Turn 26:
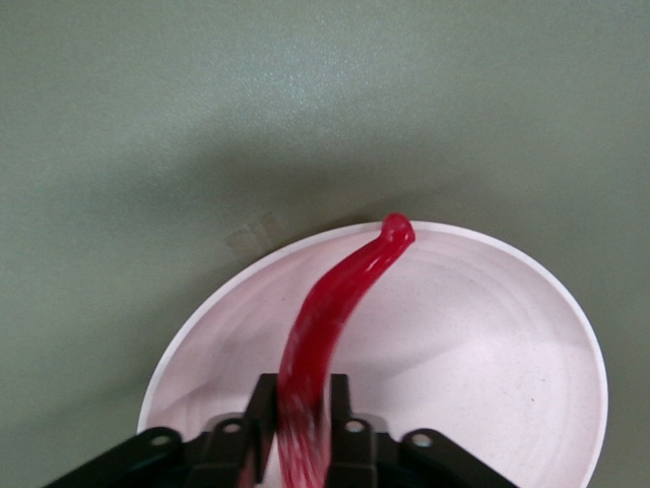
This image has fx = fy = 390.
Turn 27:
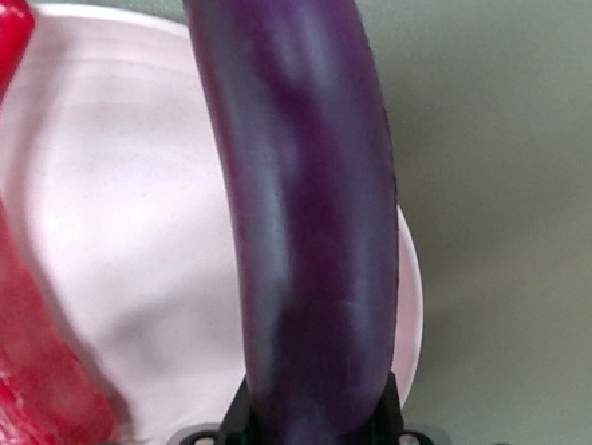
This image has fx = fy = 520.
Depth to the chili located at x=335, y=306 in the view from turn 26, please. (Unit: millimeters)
Roughly 142 millimeters.
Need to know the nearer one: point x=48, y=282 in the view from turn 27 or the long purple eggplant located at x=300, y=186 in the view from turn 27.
The long purple eggplant located at x=300, y=186 in the view from turn 27 is closest.
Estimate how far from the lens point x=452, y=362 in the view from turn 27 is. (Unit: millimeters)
Roughly 209 millimeters.
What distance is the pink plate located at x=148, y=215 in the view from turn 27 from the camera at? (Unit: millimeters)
I'd estimate 178 millimeters.
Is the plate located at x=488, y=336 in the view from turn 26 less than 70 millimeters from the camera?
no
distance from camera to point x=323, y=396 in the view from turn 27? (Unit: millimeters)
Its depth is about 122 millimeters.
